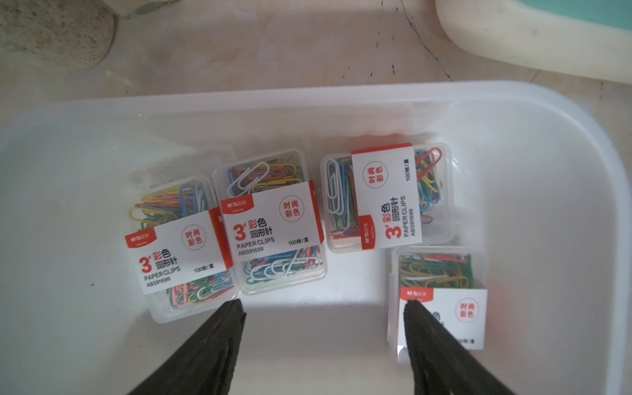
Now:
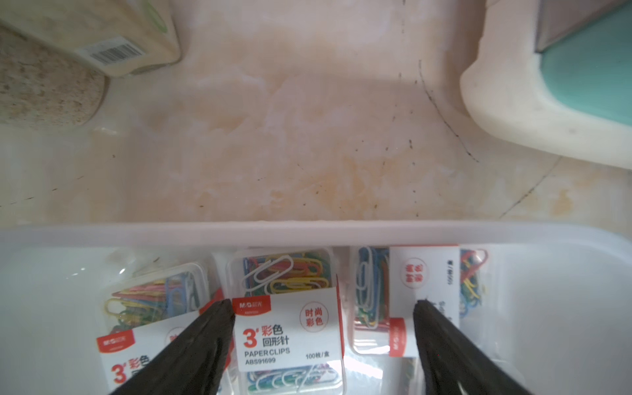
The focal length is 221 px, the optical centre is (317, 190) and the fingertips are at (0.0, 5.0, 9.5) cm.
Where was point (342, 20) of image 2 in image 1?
out of view
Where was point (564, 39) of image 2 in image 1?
out of view
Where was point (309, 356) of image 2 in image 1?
[291, 242]
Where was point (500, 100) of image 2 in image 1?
[469, 8]
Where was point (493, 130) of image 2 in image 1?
[468, 46]
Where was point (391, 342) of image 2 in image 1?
[363, 238]
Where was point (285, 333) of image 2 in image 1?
[268, 225]
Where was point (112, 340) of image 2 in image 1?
[137, 237]
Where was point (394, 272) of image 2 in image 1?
[358, 176]
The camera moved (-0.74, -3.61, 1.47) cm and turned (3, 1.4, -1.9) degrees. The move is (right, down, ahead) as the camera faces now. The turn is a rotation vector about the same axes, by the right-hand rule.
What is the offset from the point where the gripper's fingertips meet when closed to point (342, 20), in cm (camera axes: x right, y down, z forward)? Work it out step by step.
Same point in image 1: out of view, so can't triangulate
Depth by eye: about 11.9 cm
Right of the camera: about 1.3 cm
Down from the camera: about -8.6 cm
From the fingertips = (right, down, depth) - fingertips = (1.3, -8.6, 11.9) - (0.0, 5.0, 9.5) = (1.3, -13.6, 2.4) cm
Between the fingers? no
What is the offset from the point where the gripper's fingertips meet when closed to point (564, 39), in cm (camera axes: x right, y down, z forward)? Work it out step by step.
Same point in image 1: out of view, so can't triangulate
Depth by eye: about 8.2 cm
Right of the camera: about 9.3 cm
Down from the camera: about -5.2 cm
From the fingertips = (right, down, depth) - fingertips = (9.3, -5.2, 8.2) - (0.0, 5.0, 9.5) = (9.3, -10.2, -1.3) cm
Between the fingers? no
